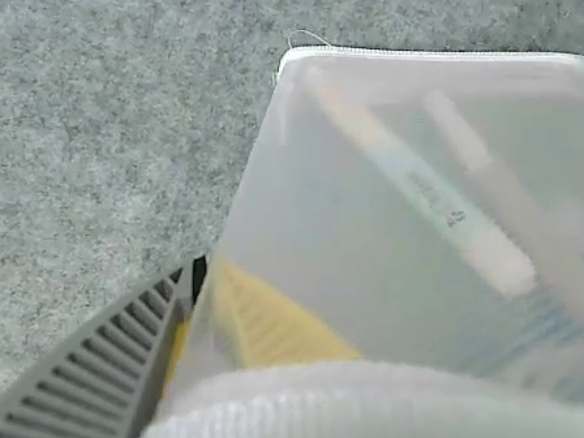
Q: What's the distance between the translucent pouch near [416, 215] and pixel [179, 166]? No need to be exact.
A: 11cm
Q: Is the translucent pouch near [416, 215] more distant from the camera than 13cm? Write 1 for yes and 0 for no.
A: 1
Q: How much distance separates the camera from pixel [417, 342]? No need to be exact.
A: 19cm
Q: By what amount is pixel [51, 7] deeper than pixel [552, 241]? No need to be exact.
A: 4cm
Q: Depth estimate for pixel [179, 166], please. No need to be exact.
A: 25cm
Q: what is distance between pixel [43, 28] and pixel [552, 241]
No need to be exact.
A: 21cm
